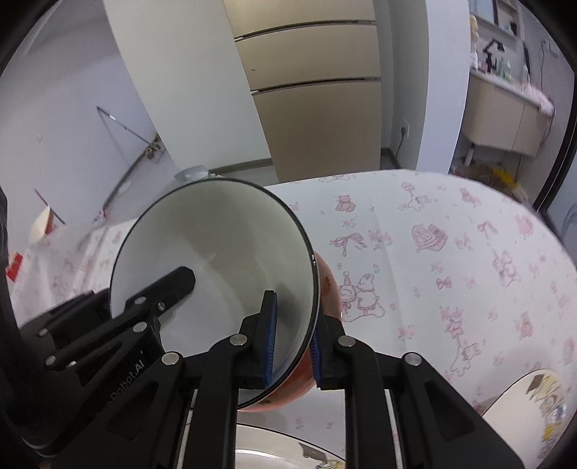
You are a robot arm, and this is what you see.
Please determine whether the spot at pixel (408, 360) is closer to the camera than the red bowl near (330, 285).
yep

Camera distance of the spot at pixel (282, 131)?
roughly 86.9 cm

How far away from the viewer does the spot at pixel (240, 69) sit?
roughly 100.6 cm

